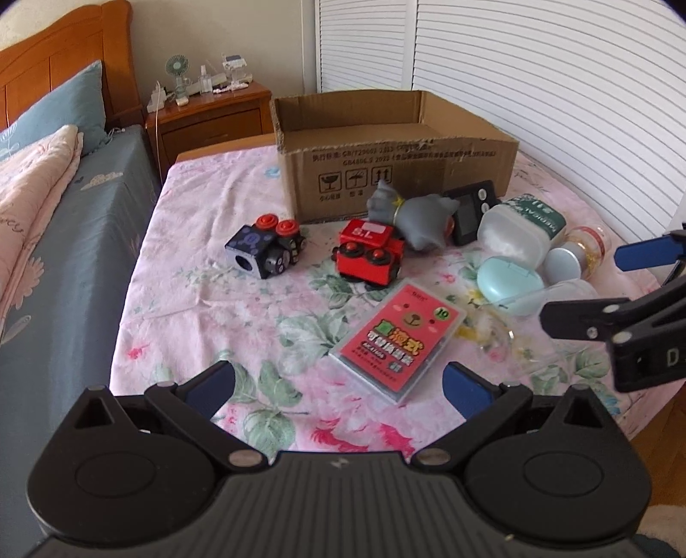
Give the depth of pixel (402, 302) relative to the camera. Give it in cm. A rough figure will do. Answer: 22 cm.
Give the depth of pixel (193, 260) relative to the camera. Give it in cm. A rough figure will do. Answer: 27 cm.
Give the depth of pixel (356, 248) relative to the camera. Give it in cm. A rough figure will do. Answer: 23 cm.
